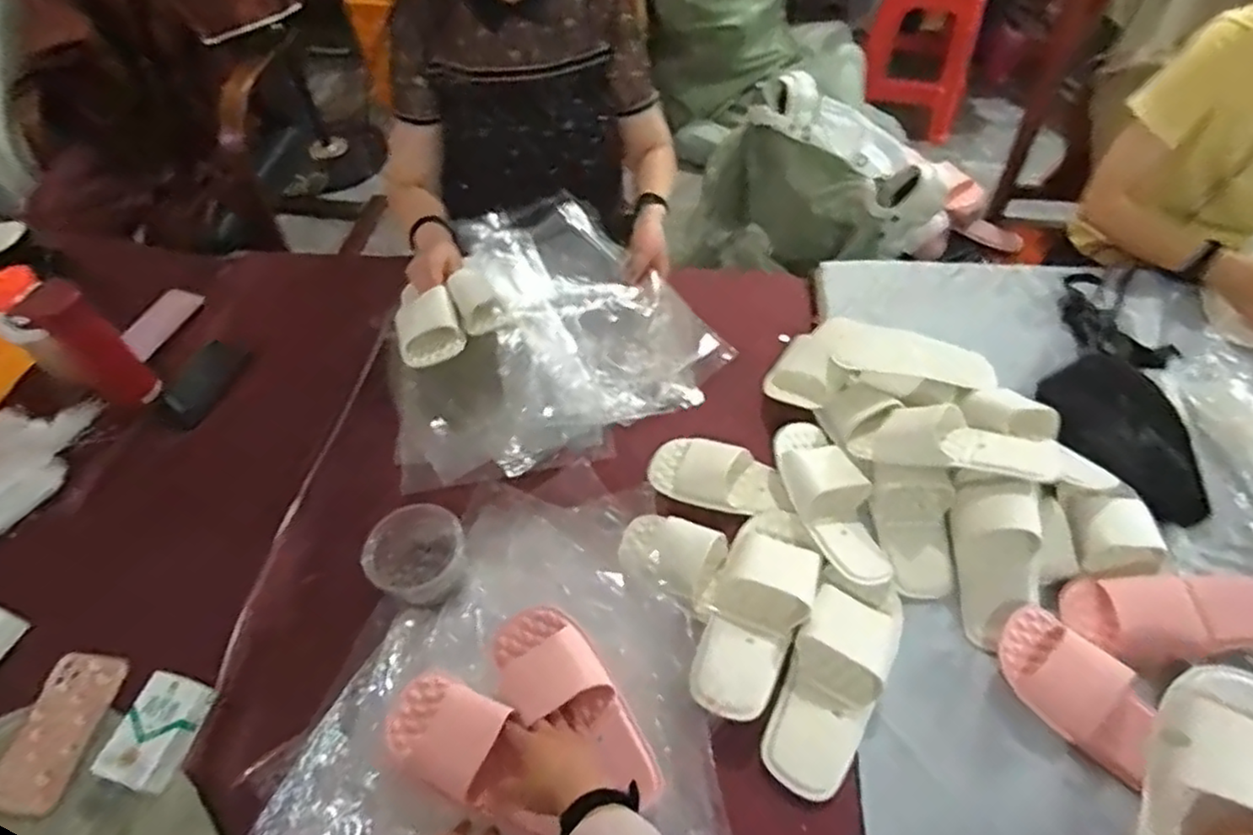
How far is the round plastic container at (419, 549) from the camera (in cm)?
80.3
